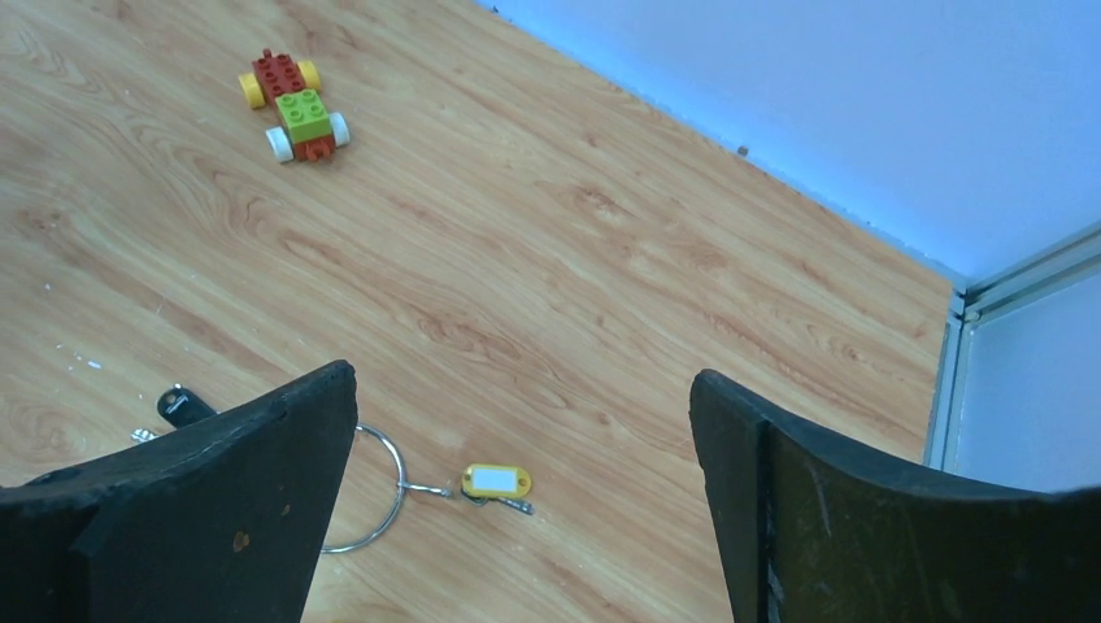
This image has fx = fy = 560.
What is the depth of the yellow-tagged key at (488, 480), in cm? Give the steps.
Actual size: about 4.8 cm
Opposite edges: (462, 480), (530, 482)
Size in pixels = sqrt((530 - 462)^2 + (482 - 480)^2) = 68 px
Depth = focal length * actual size / size in pixels = 560 * 4.8 / 68 = 39.5 cm
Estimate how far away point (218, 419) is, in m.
0.107
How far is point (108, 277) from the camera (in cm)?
39.4
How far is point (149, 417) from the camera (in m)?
0.362
